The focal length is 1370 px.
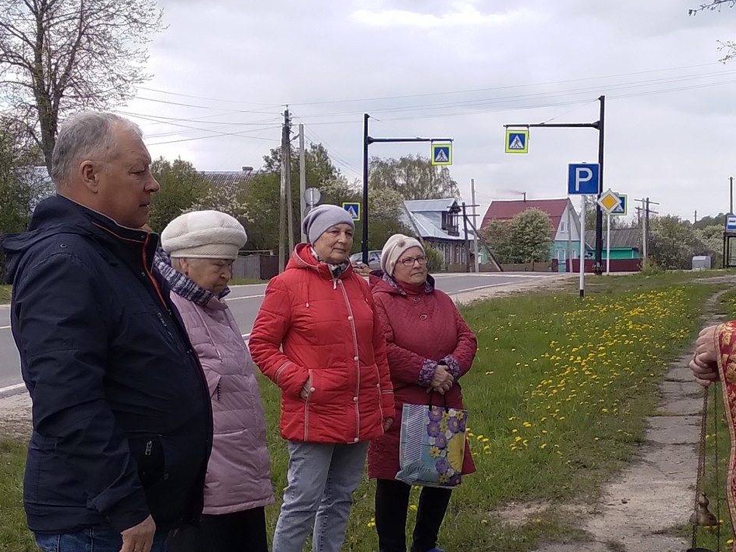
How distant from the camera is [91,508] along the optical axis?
3262mm

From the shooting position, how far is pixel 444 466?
6.39m

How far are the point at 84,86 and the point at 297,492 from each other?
143ft

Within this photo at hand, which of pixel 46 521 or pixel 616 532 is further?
pixel 616 532

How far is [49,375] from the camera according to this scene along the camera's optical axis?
325 centimetres

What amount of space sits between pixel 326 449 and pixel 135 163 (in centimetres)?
274

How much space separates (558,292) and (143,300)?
31.1 metres

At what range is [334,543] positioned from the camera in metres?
6.26

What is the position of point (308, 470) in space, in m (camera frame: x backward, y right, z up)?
(-6.02, -0.26, -0.86)

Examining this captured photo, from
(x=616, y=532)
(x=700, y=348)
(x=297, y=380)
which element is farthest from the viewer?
(x=616, y=532)

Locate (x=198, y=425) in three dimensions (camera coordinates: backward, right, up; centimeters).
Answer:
(-357, -44, -39)

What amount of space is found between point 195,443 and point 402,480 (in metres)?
3.02

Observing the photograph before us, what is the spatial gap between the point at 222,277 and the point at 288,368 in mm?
950

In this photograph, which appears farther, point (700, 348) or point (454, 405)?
point (454, 405)

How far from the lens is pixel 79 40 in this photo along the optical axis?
4793cm

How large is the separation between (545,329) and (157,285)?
695 inches

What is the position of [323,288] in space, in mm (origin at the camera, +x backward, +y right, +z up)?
(-5972, -191, -54)

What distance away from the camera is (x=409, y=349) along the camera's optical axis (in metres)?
6.47

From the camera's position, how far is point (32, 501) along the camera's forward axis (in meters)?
3.38

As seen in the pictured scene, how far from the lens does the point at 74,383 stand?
325 cm

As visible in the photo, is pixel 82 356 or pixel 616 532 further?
pixel 616 532

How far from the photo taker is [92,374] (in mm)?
3284

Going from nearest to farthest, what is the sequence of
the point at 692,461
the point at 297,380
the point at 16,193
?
the point at 297,380, the point at 692,461, the point at 16,193
